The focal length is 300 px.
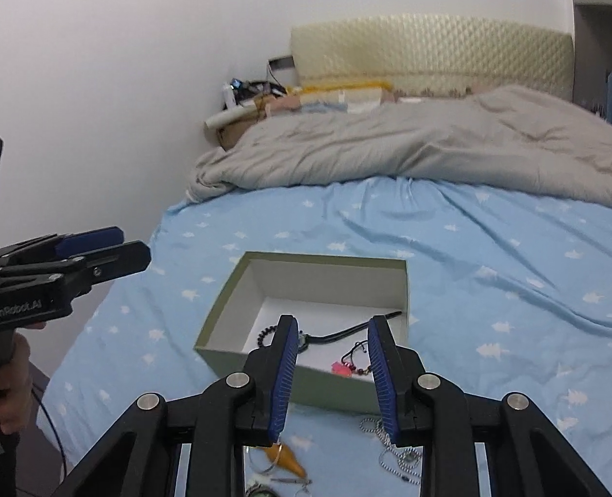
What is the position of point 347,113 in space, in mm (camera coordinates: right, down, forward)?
(181, -609, 1248)

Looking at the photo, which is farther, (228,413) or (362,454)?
(362,454)

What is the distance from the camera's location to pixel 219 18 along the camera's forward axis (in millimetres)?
1482

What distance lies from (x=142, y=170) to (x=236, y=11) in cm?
129.1

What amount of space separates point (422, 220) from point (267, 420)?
59.6 centimetres

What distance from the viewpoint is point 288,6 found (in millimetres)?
1433

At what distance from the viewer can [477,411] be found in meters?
0.065

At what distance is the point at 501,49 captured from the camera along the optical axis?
1.130 m

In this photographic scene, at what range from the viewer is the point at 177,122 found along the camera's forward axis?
136.5 centimetres

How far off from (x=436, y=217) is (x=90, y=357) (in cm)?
79.2

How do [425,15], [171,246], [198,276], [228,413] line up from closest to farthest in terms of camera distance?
[228,413] < [198,276] < [171,246] < [425,15]

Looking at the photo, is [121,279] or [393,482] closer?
[393,482]

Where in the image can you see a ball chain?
[395, 453]

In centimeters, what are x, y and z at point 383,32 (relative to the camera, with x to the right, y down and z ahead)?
(41.6, -123.0, 134.0)

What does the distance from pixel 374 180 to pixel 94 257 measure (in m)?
0.700

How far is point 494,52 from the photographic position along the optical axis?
45.63 inches

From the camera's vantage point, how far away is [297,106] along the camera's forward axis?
143.9 centimetres

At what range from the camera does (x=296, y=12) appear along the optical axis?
57.16 inches
